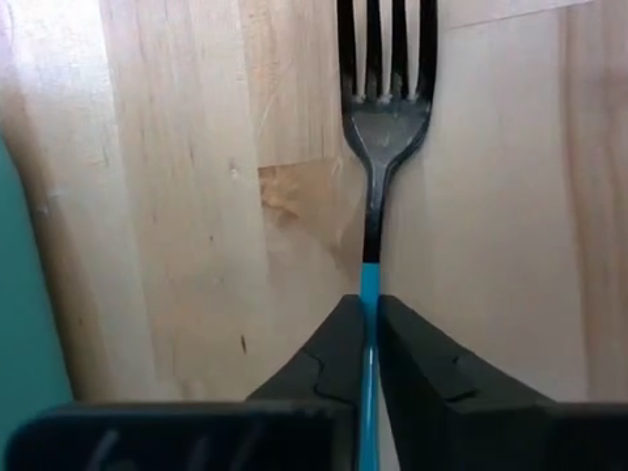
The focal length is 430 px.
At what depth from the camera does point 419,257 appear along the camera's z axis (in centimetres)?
10.5

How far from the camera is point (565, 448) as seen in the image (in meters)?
0.035

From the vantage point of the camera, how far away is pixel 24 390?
0.125 m

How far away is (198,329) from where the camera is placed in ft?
0.421

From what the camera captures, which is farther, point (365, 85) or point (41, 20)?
point (41, 20)

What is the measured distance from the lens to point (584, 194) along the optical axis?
92mm

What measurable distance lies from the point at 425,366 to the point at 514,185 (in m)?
0.052

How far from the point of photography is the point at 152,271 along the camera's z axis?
0.427 ft

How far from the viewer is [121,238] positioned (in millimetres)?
132

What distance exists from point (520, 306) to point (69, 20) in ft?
0.482

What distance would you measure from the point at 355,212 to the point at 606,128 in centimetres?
5.9

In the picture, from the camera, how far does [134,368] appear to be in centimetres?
13.7

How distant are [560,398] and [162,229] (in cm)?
11.6

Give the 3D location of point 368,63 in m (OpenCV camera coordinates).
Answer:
(0.013, -0.041, 0.101)

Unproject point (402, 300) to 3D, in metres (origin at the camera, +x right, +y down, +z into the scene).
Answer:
(0.023, 0.017, 0.108)

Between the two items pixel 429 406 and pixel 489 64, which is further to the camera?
pixel 489 64

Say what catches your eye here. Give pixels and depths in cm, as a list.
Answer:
- fork (383,118): 10.2 cm

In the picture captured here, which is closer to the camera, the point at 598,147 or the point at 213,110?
the point at 598,147
